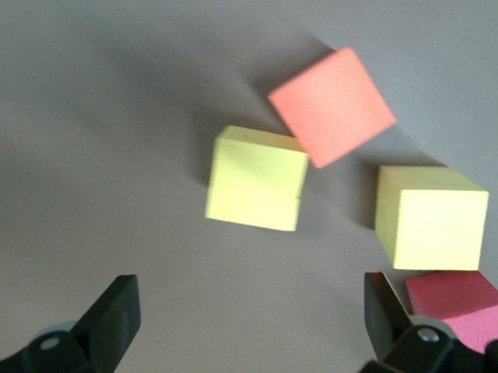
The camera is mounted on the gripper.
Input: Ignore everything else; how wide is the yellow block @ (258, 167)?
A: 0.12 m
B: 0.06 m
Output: B: 0.06 m
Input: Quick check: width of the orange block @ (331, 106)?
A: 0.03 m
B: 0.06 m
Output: B: 0.06 m
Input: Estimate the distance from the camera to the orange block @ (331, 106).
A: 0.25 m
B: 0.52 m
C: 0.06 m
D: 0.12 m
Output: A: 0.25 m
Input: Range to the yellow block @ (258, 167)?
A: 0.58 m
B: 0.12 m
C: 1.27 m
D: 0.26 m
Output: D: 0.26 m
